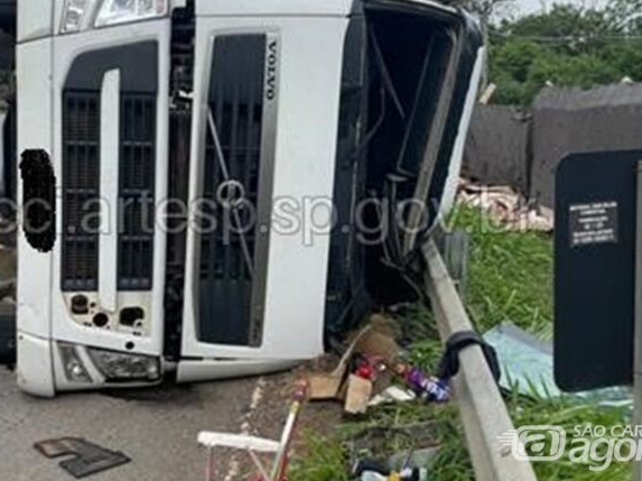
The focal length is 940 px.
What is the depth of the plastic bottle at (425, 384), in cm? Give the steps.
Edges: (403, 376), (448, 396)
True size ~ 23.0 cm
Apparent size = sqrt((448 - 403)**2 + (396 - 376)**2) = 49 px
Distance = focal length * true size / apparent size = 940 * 23.0 / 49 = 441.2 cm
